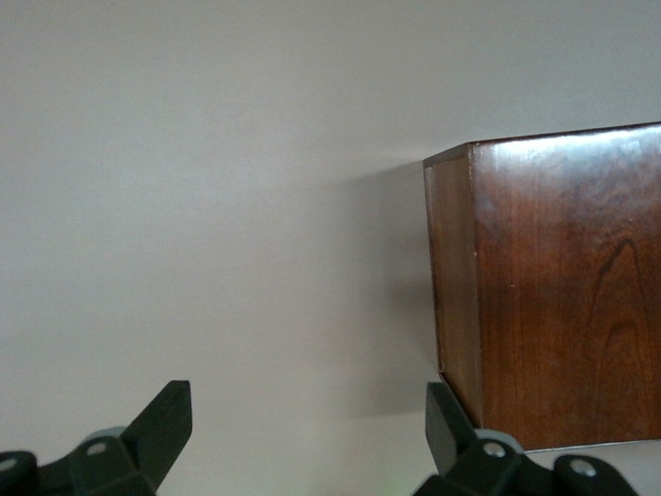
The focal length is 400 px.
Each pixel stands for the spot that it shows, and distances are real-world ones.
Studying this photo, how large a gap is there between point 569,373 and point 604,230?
15.6cm

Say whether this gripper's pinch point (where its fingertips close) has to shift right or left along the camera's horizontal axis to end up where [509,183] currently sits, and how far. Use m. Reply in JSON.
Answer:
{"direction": "right", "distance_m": 0.188}

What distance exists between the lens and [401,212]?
0.62 m

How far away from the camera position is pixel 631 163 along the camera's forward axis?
399 millimetres

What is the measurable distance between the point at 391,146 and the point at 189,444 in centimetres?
59.7

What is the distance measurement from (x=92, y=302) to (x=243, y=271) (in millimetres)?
254

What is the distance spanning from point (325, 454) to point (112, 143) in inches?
24.05

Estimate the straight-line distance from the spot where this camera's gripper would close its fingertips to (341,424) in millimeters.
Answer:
553

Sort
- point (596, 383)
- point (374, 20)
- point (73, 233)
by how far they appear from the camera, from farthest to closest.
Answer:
point (73, 233), point (374, 20), point (596, 383)

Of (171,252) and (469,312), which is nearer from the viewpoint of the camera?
(469,312)

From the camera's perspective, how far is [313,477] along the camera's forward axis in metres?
0.68

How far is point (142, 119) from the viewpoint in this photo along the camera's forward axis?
60.8 centimetres

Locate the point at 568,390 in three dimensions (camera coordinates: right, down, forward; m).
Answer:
(0.255, 0.150, 0.432)

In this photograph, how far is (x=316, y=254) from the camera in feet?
2.07

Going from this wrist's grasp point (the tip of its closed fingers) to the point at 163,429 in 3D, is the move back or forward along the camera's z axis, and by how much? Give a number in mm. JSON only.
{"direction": "back", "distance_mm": 38}

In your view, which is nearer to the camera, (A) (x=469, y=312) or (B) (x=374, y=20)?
(A) (x=469, y=312)

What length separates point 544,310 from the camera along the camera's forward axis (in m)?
0.42

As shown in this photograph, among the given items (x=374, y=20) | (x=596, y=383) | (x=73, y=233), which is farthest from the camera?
(x=73, y=233)

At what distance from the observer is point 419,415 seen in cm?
66.5

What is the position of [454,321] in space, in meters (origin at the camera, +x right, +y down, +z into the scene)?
(0.158, 0.090, 0.521)

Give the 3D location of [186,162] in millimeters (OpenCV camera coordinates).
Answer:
(-227, -138, 615)

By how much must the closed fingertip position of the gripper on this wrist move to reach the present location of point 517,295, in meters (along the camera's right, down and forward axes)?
(0.204, -0.018, 0.254)

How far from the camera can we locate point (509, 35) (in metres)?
0.58

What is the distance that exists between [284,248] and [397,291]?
19.1cm

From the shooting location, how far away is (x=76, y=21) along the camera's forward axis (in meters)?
0.59

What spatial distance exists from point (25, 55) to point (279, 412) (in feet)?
2.23

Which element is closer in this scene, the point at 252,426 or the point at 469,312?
the point at 469,312
